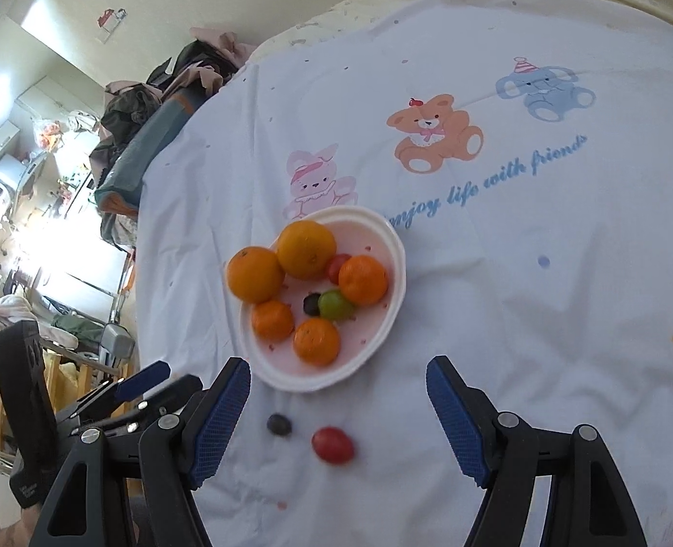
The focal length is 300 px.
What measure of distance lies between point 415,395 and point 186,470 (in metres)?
0.187

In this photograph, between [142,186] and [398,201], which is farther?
[142,186]

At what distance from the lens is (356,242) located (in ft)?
1.015

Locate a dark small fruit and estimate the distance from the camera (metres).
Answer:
(279,425), 0.252 metres

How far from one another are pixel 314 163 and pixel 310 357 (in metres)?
0.273

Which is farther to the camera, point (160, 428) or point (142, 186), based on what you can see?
point (142, 186)

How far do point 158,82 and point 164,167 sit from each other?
83.4 cm

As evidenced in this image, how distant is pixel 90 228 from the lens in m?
1.974

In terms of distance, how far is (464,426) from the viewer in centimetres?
7.4

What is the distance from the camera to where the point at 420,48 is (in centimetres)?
39.7

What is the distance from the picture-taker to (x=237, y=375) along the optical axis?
0.330ft

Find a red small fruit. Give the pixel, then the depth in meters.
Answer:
(333, 444), 0.209 meters

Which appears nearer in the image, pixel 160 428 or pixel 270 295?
pixel 160 428

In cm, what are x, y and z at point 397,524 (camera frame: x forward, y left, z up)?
(16.0, -4.5, -18.6)

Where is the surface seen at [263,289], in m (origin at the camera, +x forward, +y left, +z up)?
(0.302, 0.075, -0.016)

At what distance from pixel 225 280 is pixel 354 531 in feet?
1.106

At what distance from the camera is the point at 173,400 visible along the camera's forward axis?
16.3cm

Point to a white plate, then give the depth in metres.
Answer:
[394,296], 0.243 metres

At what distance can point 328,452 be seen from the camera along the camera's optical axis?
0.207m

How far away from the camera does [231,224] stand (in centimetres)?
43.5
